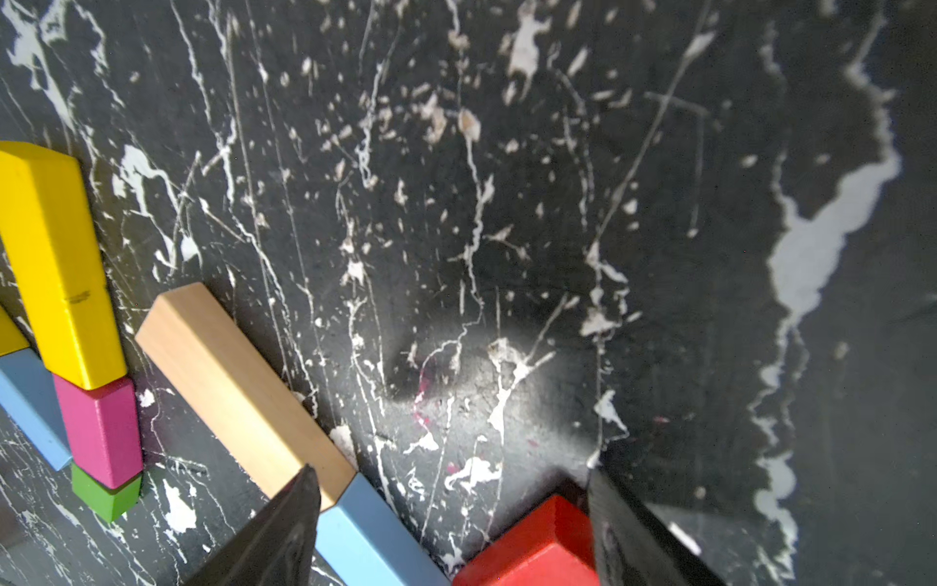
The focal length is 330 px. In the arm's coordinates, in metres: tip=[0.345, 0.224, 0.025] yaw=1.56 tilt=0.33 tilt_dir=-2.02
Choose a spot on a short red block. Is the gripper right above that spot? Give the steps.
Short red block: at (99, 413)
Spot straight below the gripper: (469, 449)
Offset right in the image ≈ -0.170 m
Offset up in the image ≈ -0.017 m, after correcting for the viewing angle (in raw pixels, the point is above the landing spot)
Image right, in the arm's axes = (cos(yaw), sin(yaw)) = (cos(1.56), sin(1.56)) = (0.011, 1.000)
Image up, in the arm's axes = (-sin(yaw), cos(yaw)) = (-1.000, 0.011)
Move = offset right × image right + offset up × image up = -0.170 × (0.011, 1.000) + (-0.017) × (-1.000, 0.011) = (0.015, -0.170) m
Target = tip + move = (0.345, 0.224) + (0.015, -0.170) = (0.360, 0.054) m
Distance to move = √(0.015² + (-0.170)²) = 0.171 m
Lined up (within 0.02 m)? 0.171 ≥ 0.02, so no
